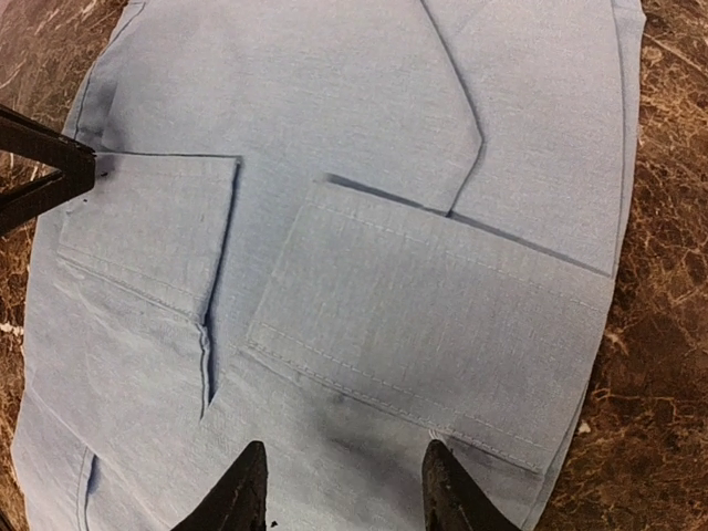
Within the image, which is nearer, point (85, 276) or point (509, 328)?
point (509, 328)

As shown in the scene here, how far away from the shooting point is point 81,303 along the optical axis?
15.3 centimetres

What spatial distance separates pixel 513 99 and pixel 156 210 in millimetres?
139

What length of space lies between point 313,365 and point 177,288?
0.062 meters

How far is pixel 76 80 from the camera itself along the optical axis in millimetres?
188

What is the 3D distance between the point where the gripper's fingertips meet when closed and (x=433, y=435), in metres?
0.026

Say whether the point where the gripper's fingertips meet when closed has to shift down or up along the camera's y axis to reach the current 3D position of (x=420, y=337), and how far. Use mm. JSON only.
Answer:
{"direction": "up", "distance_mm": 32}

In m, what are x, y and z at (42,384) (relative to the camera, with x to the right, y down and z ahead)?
(-0.176, 0.069, 0.165)

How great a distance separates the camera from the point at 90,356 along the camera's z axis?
0.489ft

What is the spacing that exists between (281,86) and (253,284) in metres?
0.072

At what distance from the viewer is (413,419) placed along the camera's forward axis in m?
0.100

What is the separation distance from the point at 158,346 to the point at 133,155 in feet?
0.284

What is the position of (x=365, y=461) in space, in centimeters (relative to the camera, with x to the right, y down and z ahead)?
(0.6, 5.9, 10.3)

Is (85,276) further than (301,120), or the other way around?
(85,276)

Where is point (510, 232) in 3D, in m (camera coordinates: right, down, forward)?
(0.047, -0.009, 0.100)

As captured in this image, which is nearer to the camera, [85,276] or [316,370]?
[316,370]

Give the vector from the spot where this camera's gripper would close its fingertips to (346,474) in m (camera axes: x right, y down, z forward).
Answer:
(0.000, 0.012, 0.011)

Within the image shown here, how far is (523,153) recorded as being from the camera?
0.330 feet

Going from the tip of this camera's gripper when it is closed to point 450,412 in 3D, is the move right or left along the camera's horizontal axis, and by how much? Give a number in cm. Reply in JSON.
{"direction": "right", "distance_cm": 2.9}

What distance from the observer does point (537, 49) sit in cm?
9.9

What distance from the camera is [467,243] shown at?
0.337ft

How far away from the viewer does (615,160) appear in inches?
3.57

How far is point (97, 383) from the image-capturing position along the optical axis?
14.5cm

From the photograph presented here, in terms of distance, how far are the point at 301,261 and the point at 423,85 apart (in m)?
0.069

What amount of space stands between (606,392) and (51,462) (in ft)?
0.913

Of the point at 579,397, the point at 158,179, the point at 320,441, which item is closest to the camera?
the point at 579,397

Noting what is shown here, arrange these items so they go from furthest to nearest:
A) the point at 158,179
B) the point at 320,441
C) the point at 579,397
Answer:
the point at 158,179
the point at 320,441
the point at 579,397
